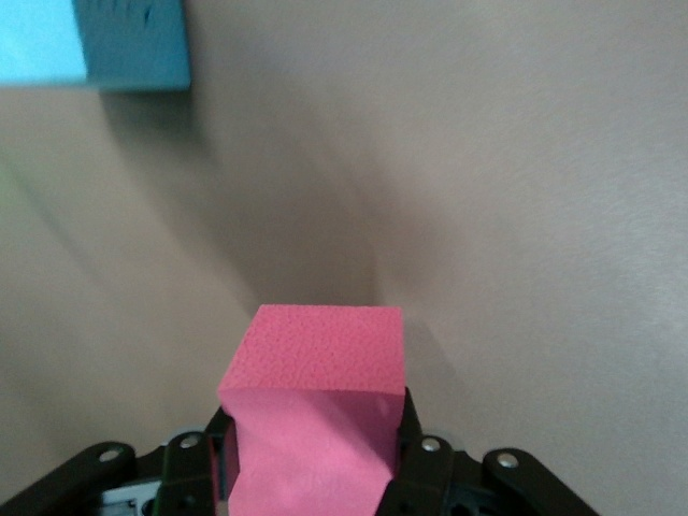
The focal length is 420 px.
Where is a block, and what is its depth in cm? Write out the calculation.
Position in the image: (314, 382)
Edges: (226, 410), (402, 410)
Span in pixels = 402 - 226 = 176 px
True span ~ 5.4 cm
Distance from the camera = focal length * true span / span in pixels = 420 * 5.4 / 176 = 12.9 cm
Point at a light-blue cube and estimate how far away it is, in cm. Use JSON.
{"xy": [97, 43], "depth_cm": 15.1}
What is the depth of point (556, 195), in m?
0.169
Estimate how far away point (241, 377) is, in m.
0.129
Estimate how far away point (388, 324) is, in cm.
16.0
